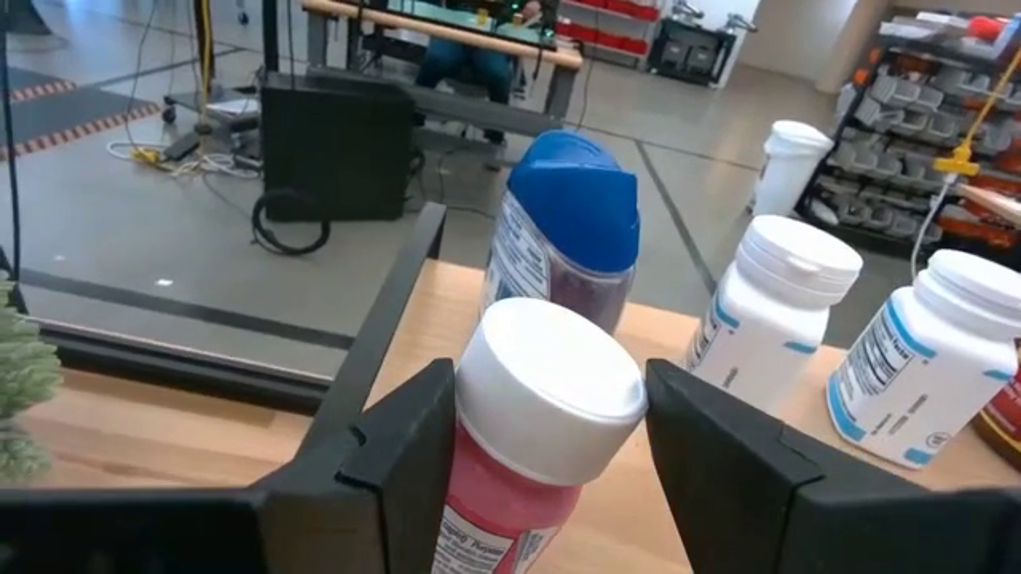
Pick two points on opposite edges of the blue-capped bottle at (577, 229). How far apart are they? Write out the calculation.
Actual size: about 5.5 cm
Edge pixels: (499, 215), (639, 241)
Apparent size = sqrt((639 - 499)^2 + (241 - 215)^2) = 142 px
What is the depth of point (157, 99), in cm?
301.4
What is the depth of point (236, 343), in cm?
157.2
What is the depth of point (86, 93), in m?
2.918
